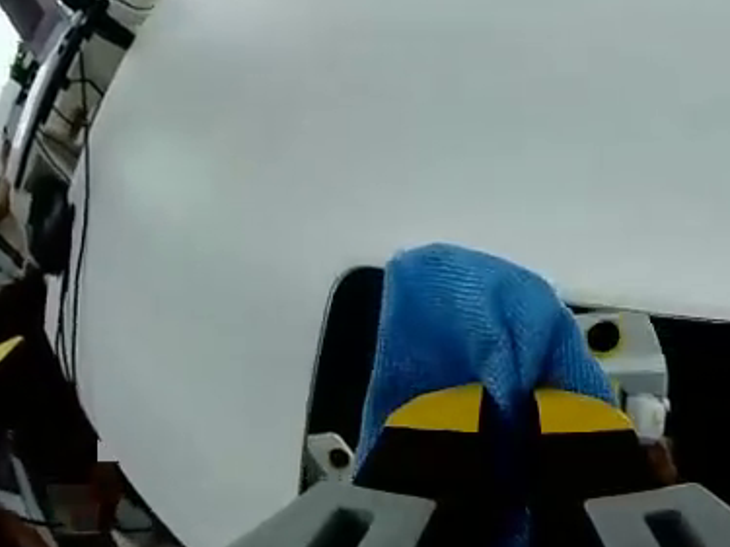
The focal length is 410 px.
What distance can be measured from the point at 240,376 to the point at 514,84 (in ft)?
0.688

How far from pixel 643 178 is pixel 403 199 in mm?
106

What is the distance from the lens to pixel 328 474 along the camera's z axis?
0.575 feet

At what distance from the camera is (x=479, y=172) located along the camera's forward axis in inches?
6.63

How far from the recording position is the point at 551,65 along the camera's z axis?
159 mm

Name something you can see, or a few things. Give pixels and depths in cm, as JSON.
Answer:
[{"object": "blue cloth", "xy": [460, 333], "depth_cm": 11.1}, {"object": "white table", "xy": [620, 43], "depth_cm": 14.2}]

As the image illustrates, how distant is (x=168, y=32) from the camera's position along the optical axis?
45.7 centimetres

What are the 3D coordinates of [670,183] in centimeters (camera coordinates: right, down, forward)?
(11.9, -3.2, 12.5)

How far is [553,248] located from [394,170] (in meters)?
0.084

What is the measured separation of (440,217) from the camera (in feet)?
0.571

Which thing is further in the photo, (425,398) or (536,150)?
(536,150)

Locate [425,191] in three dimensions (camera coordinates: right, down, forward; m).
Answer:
(0.027, -0.037, 0.180)

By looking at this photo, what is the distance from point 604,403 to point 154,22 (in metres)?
0.791

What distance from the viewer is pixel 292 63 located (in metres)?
0.249

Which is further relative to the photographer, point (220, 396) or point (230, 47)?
point (230, 47)

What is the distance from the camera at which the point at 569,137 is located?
15.0 cm

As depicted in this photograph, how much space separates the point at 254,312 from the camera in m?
0.222

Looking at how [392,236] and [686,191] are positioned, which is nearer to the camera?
[686,191]
